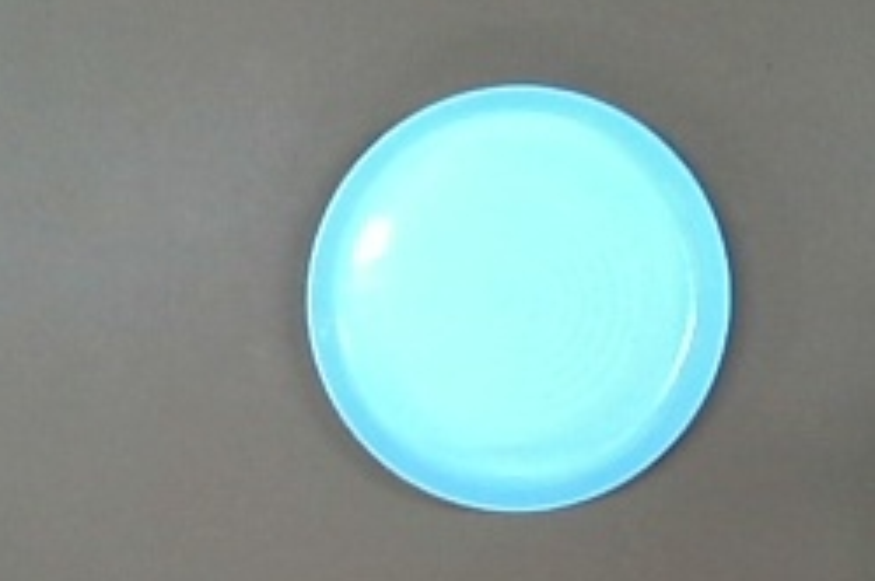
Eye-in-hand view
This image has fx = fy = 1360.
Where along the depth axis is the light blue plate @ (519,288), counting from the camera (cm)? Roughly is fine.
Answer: Approximately 61 cm.
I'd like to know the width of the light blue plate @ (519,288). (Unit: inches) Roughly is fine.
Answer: Close to 7 in.
